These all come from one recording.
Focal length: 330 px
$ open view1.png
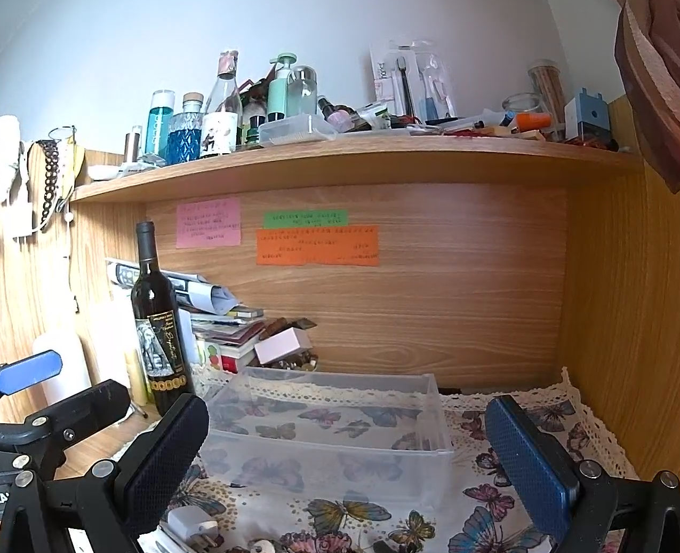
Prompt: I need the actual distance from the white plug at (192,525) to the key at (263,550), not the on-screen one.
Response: 6.6 cm

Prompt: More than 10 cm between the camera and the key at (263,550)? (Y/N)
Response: Y

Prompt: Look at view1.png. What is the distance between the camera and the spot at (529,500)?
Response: 6.1 cm

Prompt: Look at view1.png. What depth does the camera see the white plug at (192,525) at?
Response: 20.1 cm

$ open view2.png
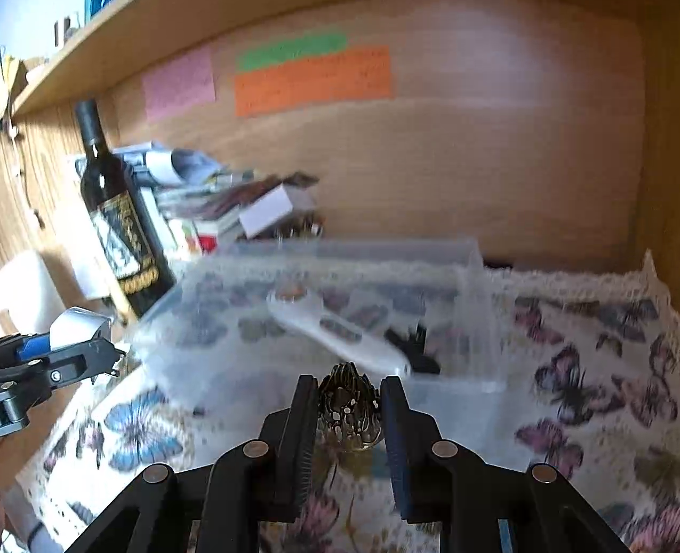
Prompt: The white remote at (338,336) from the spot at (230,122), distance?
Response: 33.6 cm

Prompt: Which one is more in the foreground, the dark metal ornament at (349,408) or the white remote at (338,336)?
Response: The dark metal ornament

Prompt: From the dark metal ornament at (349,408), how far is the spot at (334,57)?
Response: 37.3 cm

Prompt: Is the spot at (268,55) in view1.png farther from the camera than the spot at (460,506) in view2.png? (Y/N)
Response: Y

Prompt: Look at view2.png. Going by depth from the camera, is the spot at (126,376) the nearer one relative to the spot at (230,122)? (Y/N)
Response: Y

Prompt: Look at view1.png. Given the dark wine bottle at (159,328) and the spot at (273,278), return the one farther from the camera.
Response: The spot at (273,278)

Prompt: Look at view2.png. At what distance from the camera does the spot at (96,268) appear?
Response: 39.7 cm

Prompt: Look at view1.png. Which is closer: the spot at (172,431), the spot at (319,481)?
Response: The spot at (172,431)

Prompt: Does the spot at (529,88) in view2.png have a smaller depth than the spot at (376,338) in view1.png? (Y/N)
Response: Y

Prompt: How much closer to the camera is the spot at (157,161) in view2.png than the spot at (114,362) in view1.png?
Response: 12.8 cm

